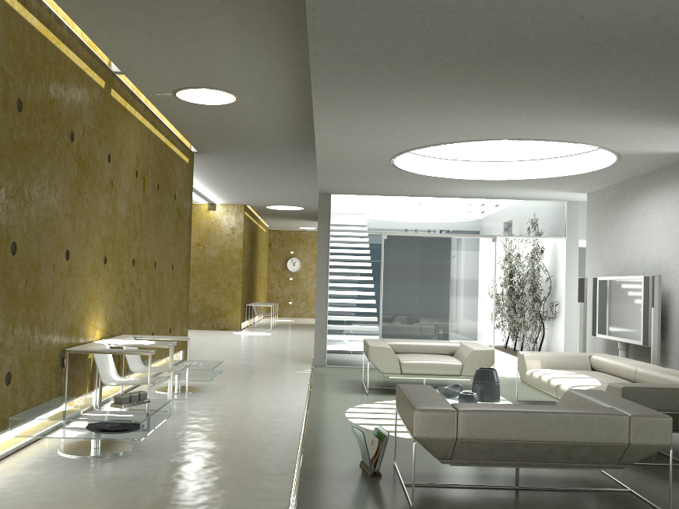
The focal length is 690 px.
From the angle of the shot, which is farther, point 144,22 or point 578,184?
point 578,184

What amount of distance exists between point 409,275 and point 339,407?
403 cm

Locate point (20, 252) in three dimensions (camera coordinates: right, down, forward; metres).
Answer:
(-2.26, -0.01, 4.86)

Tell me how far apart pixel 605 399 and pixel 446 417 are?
1.23m

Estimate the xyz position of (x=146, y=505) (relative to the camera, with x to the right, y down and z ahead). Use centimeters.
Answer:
(-108, 140, 381)

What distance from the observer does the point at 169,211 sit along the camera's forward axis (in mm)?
9447

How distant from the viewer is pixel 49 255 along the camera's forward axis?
5366 mm

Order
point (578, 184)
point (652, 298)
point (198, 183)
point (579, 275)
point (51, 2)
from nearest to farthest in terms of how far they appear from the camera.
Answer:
point (51, 2) → point (652, 298) → point (578, 184) → point (579, 275) → point (198, 183)

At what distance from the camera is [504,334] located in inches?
579

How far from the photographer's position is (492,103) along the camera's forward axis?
17.6 feet

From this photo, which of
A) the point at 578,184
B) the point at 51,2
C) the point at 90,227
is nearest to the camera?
the point at 51,2

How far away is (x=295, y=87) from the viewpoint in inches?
283

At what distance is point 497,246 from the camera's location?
15195 millimetres

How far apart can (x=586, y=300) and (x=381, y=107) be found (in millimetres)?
5253

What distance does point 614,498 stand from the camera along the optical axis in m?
4.26

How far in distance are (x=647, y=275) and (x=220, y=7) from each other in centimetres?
535

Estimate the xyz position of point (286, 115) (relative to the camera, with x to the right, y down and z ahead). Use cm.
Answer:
(-64, -168, 839)

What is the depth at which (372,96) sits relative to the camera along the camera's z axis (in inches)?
207

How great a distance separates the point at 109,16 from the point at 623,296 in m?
6.34

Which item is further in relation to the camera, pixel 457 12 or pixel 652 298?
pixel 652 298

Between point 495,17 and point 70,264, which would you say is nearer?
point 495,17

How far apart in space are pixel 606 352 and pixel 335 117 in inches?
215

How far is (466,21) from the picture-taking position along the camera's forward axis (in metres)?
3.75
